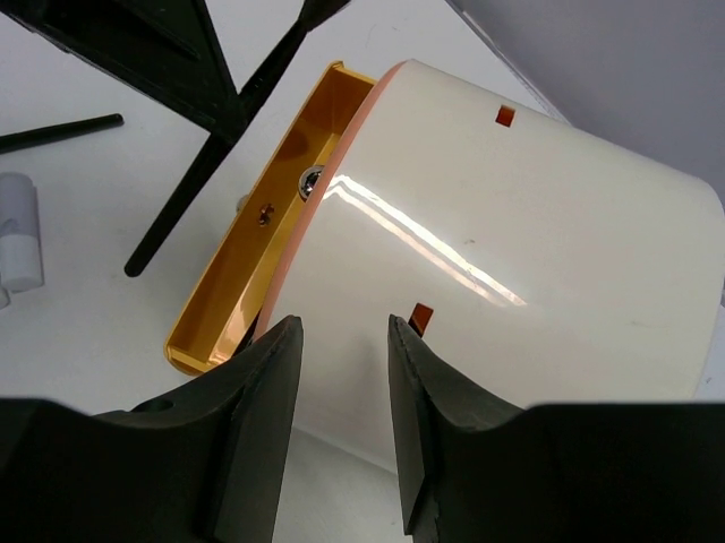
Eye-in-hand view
Along the approach vector, what's the offset from the TCP to the black brush at (296, 39)? I need it in centimetres. -> 12.9
Side of the black brush at (296, 39) with respect to the end effector: left or right? -> left
